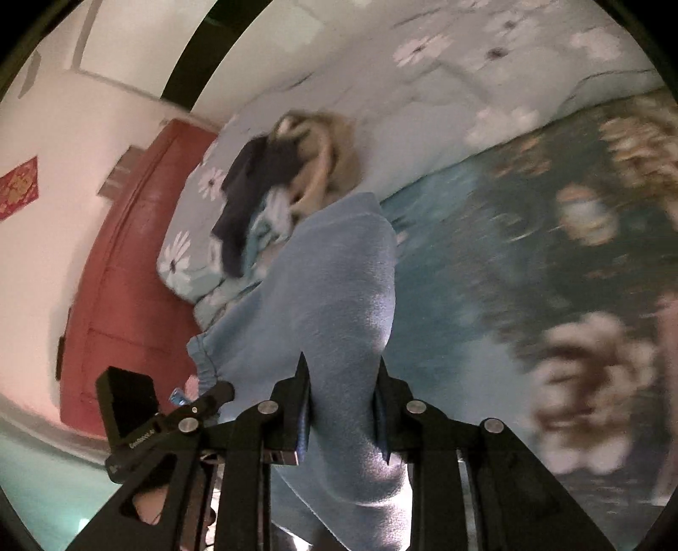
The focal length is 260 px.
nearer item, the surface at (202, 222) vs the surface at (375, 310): The surface at (375, 310).
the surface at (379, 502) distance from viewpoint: 83mm.
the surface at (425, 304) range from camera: 322mm.
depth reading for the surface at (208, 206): 839mm.
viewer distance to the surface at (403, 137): 378mm.
